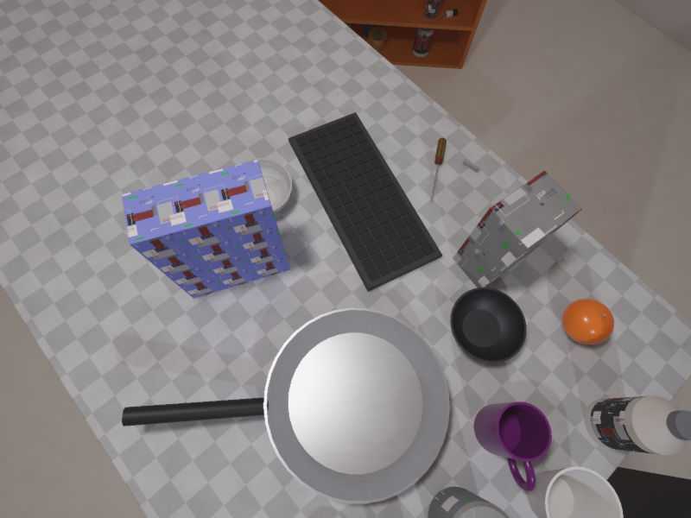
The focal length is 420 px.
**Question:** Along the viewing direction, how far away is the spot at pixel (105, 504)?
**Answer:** I'd say 131 centimeters.

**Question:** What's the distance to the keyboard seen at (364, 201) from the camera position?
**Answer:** About 68 centimeters.

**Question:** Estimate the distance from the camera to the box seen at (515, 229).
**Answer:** It's about 49 centimeters away.

